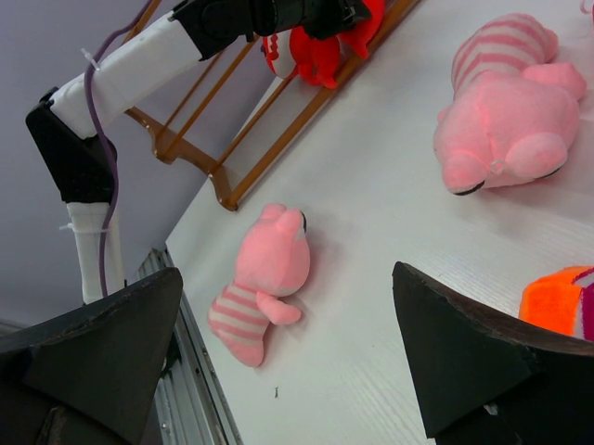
(1) What's the spatial distance between pixel column 157, row 340 and pixel column 98, row 324 in cm?
Solution: Estimated: 3.8 cm.
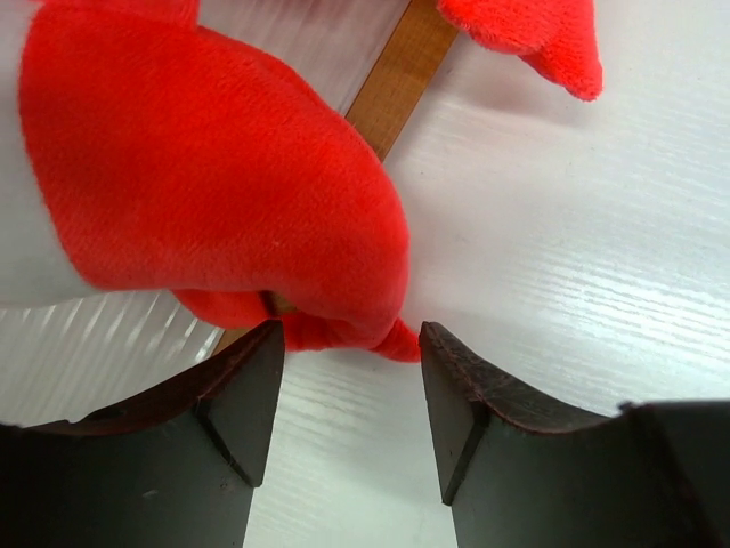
(2) What's the spatial distance between pixel column 179, row 102 and pixel column 26, row 179 in cm?
Solution: Estimated: 3.6 cm.
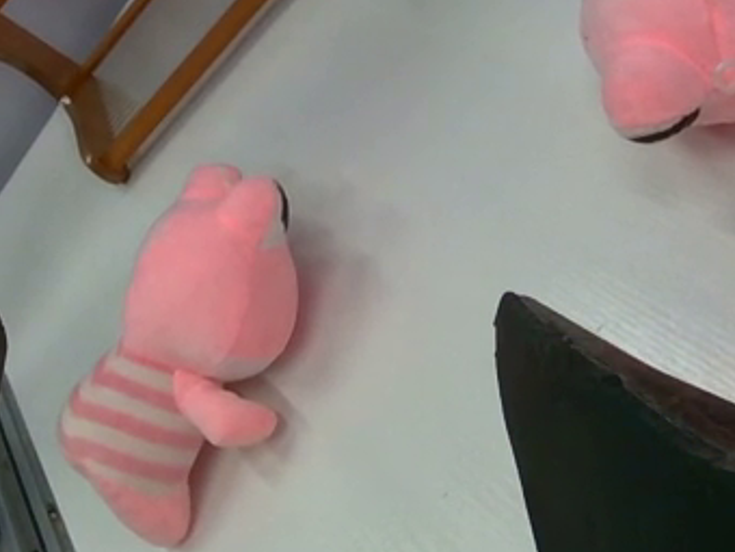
(3) What's the spatial distance between pixel column 426, row 61 and pixel column 526, row 167 in cm?
Solution: Estimated: 11.5 cm.
